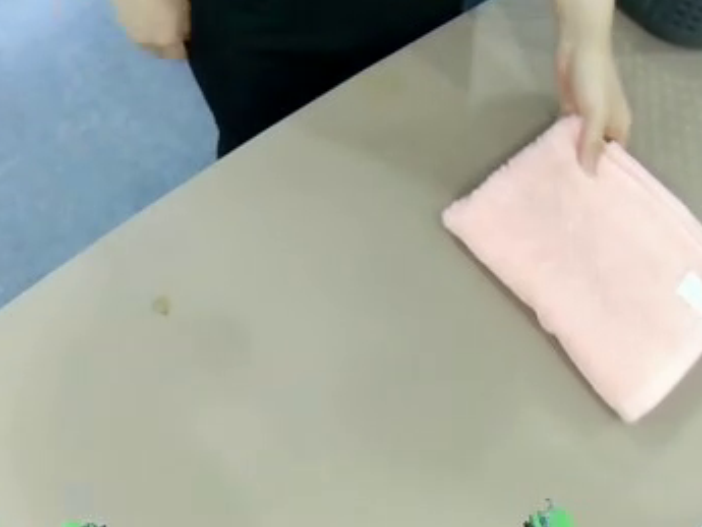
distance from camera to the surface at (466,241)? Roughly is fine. Approx. 72 centimeters.
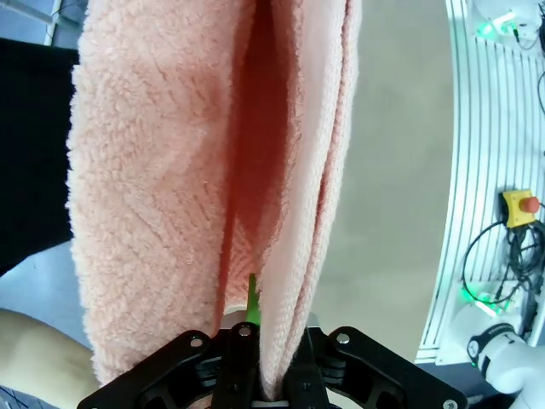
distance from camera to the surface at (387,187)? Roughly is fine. Approx. 48 centimeters.
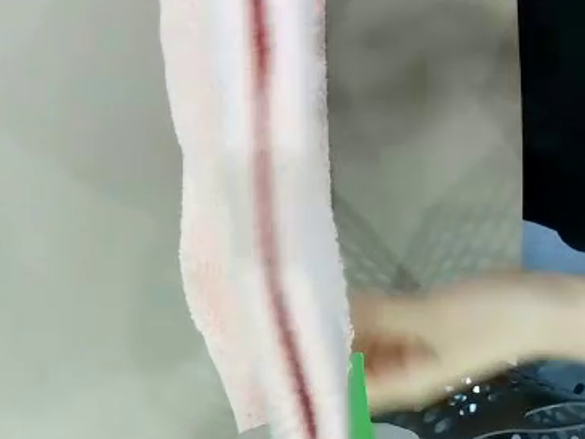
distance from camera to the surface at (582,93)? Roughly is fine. Approx. 48 centimeters.
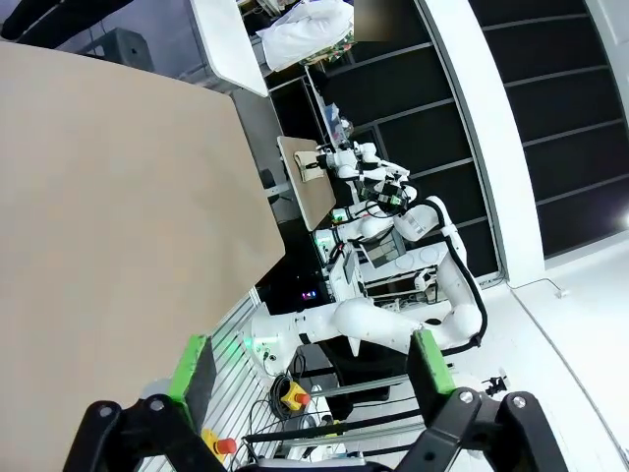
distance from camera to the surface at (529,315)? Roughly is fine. Approx. 299 centimeters.
